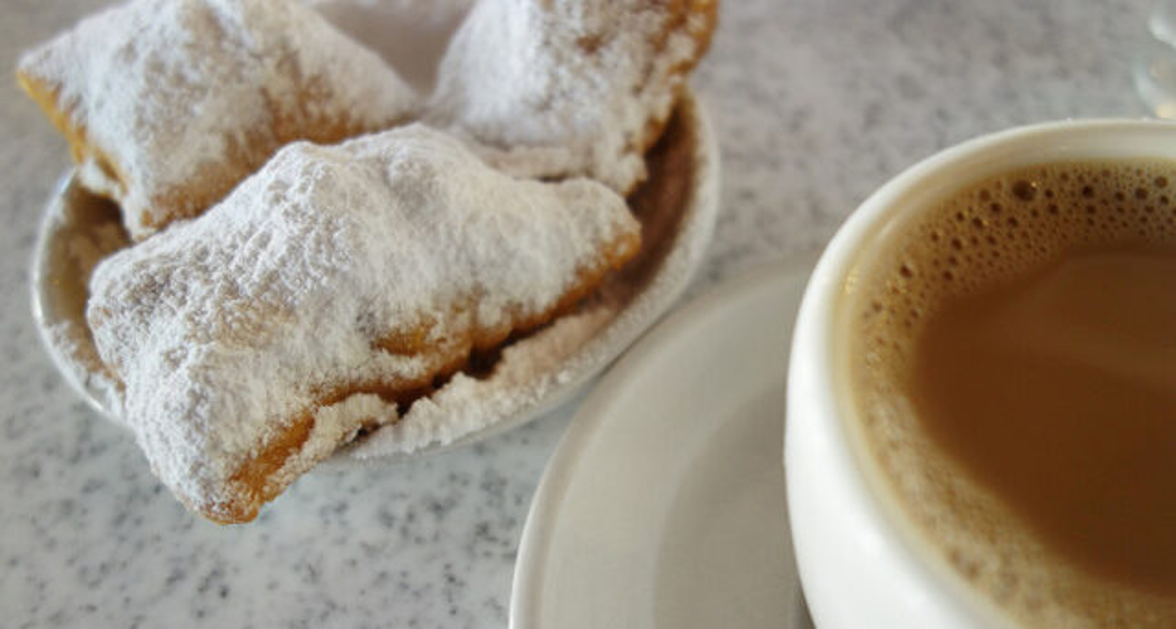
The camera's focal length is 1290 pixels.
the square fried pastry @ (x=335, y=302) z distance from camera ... 21.9 centimetres
